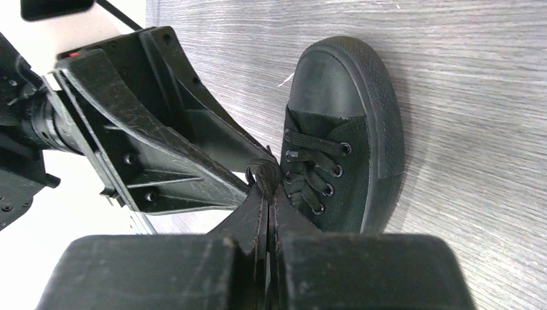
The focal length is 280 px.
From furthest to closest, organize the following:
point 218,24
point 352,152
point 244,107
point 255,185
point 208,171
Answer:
1. point 218,24
2. point 244,107
3. point 352,152
4. point 208,171
5. point 255,185

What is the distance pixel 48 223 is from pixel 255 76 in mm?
634

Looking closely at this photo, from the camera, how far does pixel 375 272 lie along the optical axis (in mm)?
32

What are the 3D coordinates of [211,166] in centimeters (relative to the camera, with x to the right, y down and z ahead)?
(-3.5, 0.6, 15.6)

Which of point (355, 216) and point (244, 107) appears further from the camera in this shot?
point (244, 107)

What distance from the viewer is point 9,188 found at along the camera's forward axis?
0.651 feet

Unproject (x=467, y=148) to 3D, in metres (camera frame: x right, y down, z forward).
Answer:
(0.113, -0.004, 0.162)

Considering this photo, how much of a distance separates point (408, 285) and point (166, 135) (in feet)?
0.472

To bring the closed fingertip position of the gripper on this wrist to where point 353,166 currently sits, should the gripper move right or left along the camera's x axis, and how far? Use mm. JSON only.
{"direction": "right", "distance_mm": 54}

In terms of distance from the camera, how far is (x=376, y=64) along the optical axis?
6.65 inches

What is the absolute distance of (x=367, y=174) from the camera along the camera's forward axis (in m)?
0.176

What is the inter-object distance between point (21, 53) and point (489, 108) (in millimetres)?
274

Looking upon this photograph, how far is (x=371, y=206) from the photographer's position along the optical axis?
0.180m

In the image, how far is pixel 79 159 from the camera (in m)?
0.621

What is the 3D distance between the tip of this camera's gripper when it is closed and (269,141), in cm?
14.8

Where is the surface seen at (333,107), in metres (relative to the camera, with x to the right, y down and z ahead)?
(0.037, -0.031, 0.177)

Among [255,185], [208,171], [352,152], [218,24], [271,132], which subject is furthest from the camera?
[218,24]

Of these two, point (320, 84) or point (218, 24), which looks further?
point (218, 24)

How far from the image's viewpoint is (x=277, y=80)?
0.910ft

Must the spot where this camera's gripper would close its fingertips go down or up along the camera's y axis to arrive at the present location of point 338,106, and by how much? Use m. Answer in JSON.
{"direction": "up", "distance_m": 0.048}

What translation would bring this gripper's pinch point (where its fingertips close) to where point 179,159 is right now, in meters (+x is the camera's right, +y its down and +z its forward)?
(-0.052, -0.015, 0.009)

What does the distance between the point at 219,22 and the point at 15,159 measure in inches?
9.91

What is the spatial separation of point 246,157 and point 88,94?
0.093 metres

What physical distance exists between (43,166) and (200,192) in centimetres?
15.6

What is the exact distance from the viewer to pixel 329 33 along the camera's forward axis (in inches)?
8.89

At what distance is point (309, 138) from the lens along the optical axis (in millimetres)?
191

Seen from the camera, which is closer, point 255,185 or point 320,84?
point 255,185
